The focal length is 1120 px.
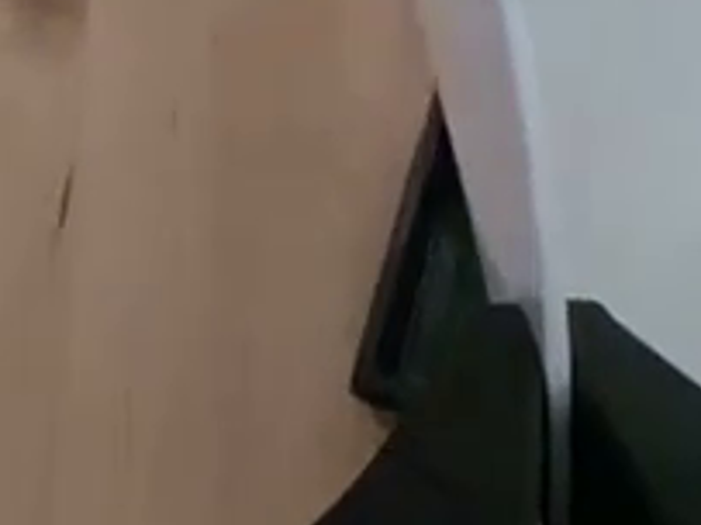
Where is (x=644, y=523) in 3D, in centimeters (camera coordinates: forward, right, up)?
(6.8, 1.8, -1.6)

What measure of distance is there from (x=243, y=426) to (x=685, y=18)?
23.3 cm

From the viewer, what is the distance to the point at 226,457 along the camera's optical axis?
36.6cm

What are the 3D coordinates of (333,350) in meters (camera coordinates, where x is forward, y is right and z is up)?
(0.388, -0.005, -0.030)

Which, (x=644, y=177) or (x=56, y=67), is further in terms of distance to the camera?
(x=56, y=67)

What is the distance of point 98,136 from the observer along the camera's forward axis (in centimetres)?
41.3

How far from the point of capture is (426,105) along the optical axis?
17.31 inches

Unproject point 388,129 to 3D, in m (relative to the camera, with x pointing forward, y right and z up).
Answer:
(0.433, 0.015, 0.052)

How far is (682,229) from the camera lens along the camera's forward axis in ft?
0.567

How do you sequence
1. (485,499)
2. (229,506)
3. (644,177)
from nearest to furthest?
(485,499) → (644,177) → (229,506)

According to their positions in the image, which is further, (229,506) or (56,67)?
(56,67)

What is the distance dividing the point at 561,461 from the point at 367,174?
339mm

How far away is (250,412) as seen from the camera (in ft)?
1.228

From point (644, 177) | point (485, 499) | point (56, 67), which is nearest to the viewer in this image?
point (485, 499)

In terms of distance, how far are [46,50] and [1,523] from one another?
7.01 inches

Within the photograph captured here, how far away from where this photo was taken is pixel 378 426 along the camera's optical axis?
0.378 m

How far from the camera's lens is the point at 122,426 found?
366 millimetres

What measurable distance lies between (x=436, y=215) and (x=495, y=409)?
12.67 inches

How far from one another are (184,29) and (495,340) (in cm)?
36.7

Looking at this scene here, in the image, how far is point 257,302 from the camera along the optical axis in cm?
39.2

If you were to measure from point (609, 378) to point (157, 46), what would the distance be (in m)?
0.374

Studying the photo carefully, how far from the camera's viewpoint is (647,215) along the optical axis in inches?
6.81

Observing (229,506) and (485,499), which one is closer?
(485,499)
